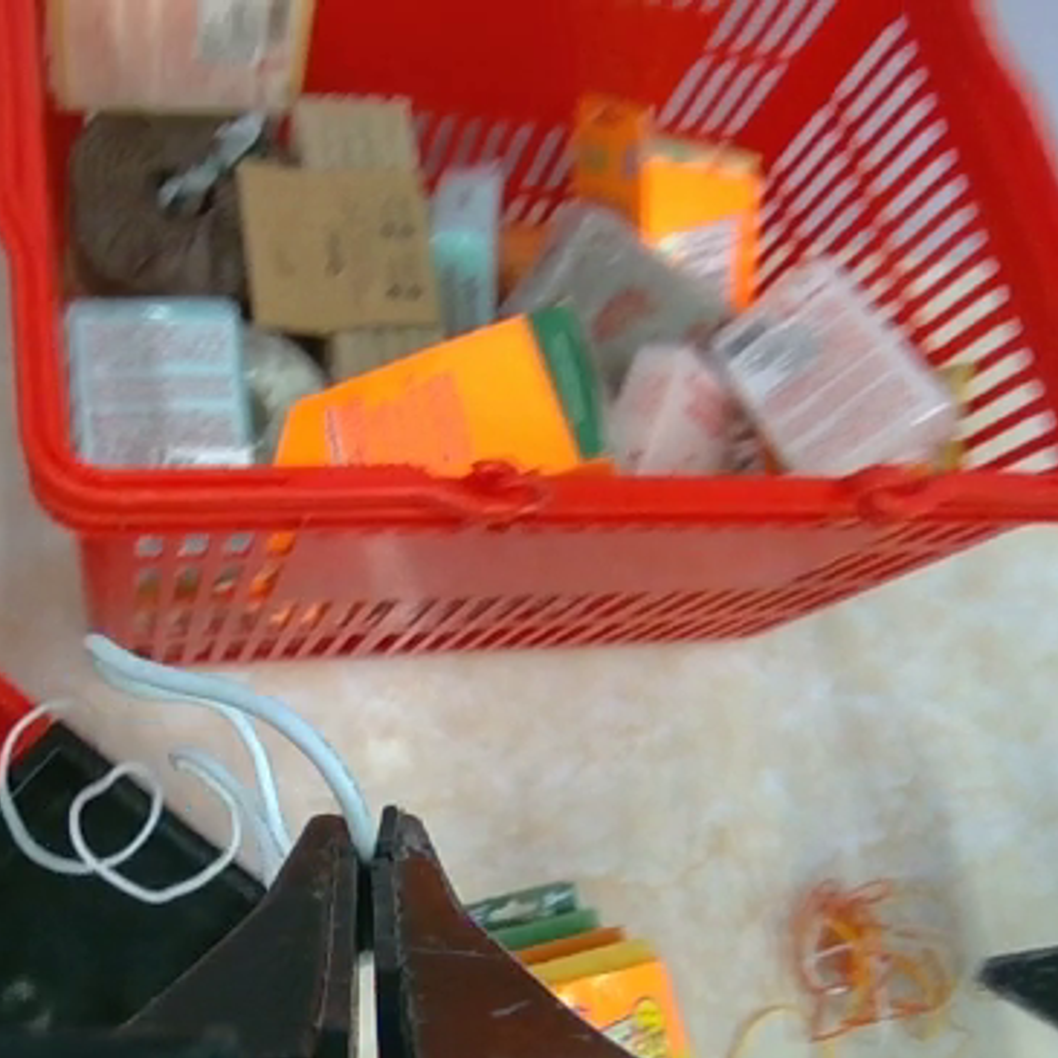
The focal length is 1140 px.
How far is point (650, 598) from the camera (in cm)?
53.6
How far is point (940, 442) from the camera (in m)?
0.502
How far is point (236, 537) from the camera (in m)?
0.400
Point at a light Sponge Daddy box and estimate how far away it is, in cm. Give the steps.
Position in the image: (511, 389)
Opposite edges: (315, 396), (599, 388)
Size in the image = √((599 − 315)² + (396 − 388)²) = 284 px
Physical size ≈ 11.1 cm
Distance from the camera = focal length × physical size / size in the image = 1140 × 11.1 / 284 = 44.6 cm
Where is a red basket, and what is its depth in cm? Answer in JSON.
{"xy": [911, 172], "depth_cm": 54.5}
